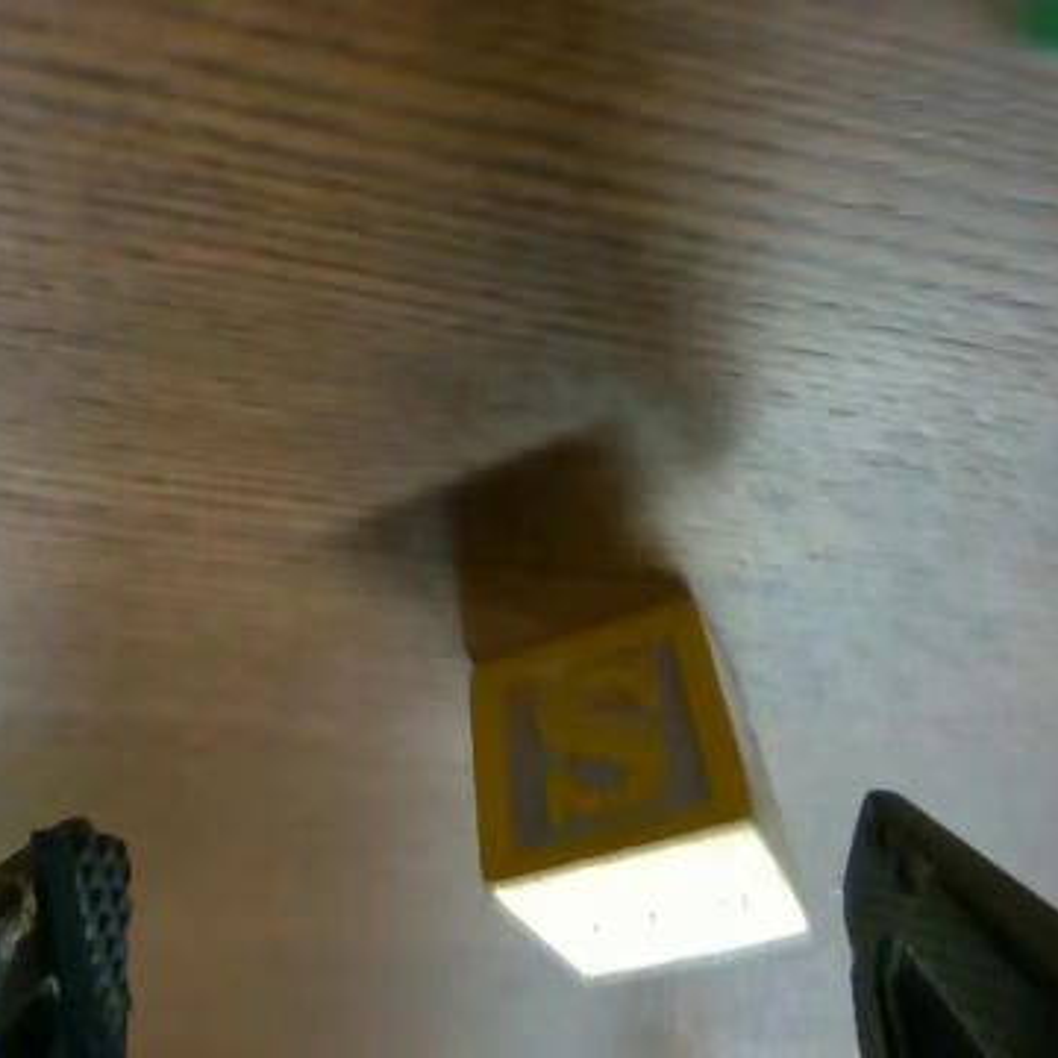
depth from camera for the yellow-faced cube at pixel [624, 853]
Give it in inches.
3.8 in.

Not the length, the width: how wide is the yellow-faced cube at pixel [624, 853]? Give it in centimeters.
3.0 cm.

